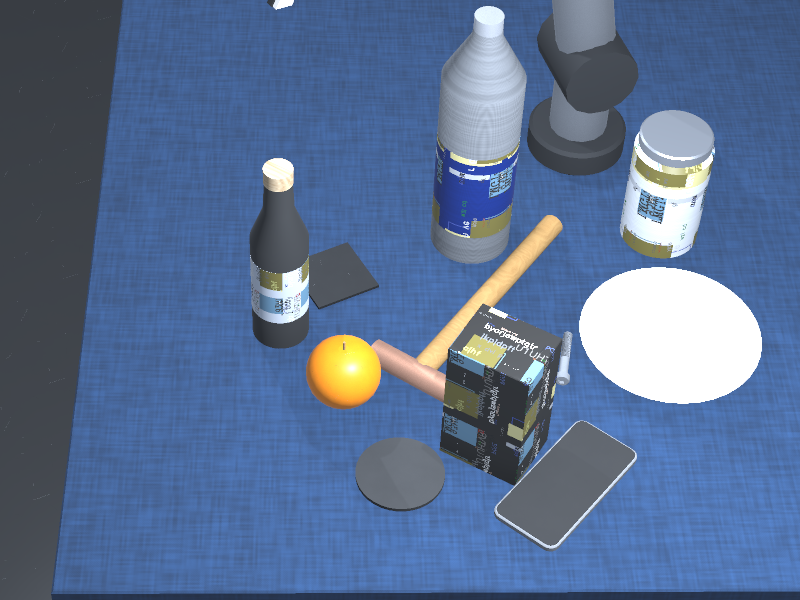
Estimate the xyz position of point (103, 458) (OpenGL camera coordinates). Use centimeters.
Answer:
(-29.5, -15.8, -181.1)

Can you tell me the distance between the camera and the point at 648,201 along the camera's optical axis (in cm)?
196.8

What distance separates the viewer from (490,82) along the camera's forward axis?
6.024ft

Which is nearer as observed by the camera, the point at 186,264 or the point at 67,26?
the point at 186,264

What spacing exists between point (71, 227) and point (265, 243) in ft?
3.853

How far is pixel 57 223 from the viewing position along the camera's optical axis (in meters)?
2.923

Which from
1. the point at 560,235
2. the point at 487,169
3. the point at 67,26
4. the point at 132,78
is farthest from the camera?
the point at 67,26

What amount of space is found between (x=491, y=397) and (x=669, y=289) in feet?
1.108

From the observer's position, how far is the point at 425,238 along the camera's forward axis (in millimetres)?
2038

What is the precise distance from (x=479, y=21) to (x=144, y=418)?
20.60 inches

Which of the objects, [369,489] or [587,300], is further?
[587,300]

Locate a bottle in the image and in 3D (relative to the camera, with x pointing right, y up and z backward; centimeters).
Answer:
(477, 143), at (8.0, 16.2, -188.3)

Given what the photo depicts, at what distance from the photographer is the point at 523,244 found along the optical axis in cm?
200.2

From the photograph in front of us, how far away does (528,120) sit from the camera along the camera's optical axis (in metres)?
2.179

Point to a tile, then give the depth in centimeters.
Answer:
(337, 276), 198.8 centimeters

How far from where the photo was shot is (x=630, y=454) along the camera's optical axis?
71.99 inches

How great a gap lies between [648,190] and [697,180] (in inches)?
2.10

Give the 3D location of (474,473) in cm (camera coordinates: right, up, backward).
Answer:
(7.4, -17.3, -181.5)

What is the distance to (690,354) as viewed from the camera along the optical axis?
1.928 metres
